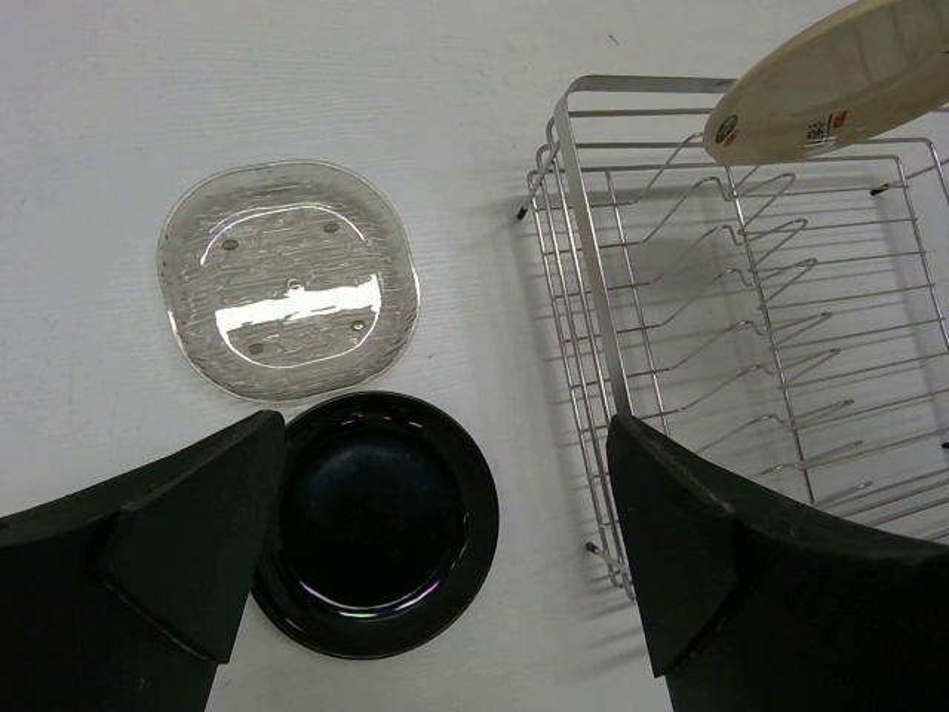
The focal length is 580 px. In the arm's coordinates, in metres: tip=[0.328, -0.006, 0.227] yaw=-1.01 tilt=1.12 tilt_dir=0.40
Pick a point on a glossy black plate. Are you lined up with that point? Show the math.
Glossy black plate: pixel (380, 519)
Spot straight below the gripper: (347, 460)
Offset right in the picture ≈ 0.021 m
Offset up in the picture ≈ -0.034 m
Picture right, in the arm's axes = (cos(yaw), sin(yaw)) = (cos(-1.01), sin(-1.01)) = (0.532, -0.847)
Picture up, in the arm's axes = (-sin(yaw), cos(yaw)) = (0.847, 0.532)
Move = offset right · picture right + offset up · picture up = 0.021 · (0.532, -0.847) + (-0.034) · (0.847, 0.532) = (-0.018, -0.036) m
Target = tip + move = (0.328, -0.006) + (-0.018, -0.036) = (0.310, -0.042) m
Length of the move = √((-0.018)² + (-0.036)²) = 0.040 m
Lined up (within 0.02 m)? 0.040 ≥ 0.02, so no
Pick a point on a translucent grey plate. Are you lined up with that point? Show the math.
Translucent grey plate: pixel (289, 279)
Spot straight below the gripper: (347, 460)
Offset right in the picture ≈ -0.039 m
Offset up in the picture ≈ 0.109 m
Picture right, in the arm's axes = (cos(yaw), sin(yaw)) = (cos(-1.01), sin(-1.01)) = (0.532, -0.847)
Picture up, in the arm's axes = (-sin(yaw), cos(yaw)) = (0.847, 0.532)
Move = offset right · picture right + offset up · picture up = -0.039 · (0.532, -0.847) + 0.109 · (0.847, 0.532) = (0.072, 0.091) m
Target = tip + move = (0.328, -0.006) + (0.072, 0.091) = (0.400, 0.085) m
Length of the move = √(0.072² + 0.091²) = 0.116 m
Lined up (within 0.02 m)? 0.116 ≥ 0.02, so no
